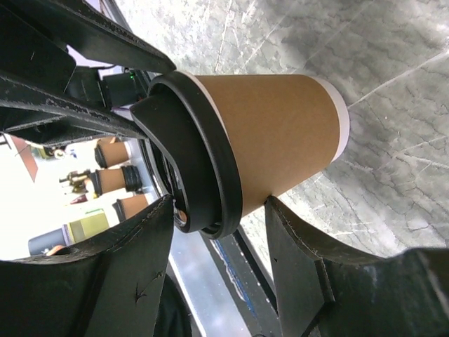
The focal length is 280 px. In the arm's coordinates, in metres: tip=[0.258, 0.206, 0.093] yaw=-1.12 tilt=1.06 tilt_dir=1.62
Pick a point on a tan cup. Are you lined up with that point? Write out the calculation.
Tan cup: pixel (285, 122)
Spot straight below the gripper: (329, 161)
Gap right in the image ≈ 0.012 m (measured in the arm's xy plane; from this camera angle, the point appears left of the landing spot)
Gap up in the image ≈ 0.043 m
Image right, in the arm's axes = (cos(yaw), sin(yaw)) = (cos(-1.12), sin(-1.12)) = (0.436, -0.900)
Image up, in the arm's axes = (-sin(yaw), cos(yaw)) = (0.900, 0.436)
Move = gap right × image right + gap up × image up = 0.012 × (0.436, -0.900) + 0.043 × (0.900, 0.436) = (0.044, 0.008) m
New position = tip + move = (0.258, 0.206) + (0.044, 0.008) = (0.302, 0.214) m
Length of the move = √(0.044² + 0.008²) = 0.045 m
Lined up (within 0.02 m)? 0.045 ≥ 0.02, so no
